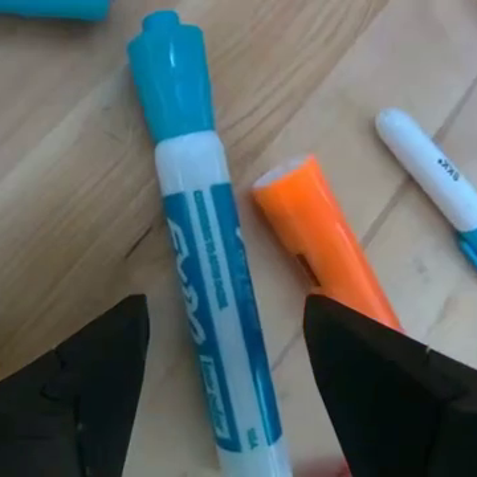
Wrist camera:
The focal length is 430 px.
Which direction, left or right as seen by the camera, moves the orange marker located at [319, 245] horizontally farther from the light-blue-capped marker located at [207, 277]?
Right.

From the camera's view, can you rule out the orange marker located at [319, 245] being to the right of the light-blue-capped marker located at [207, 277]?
No.

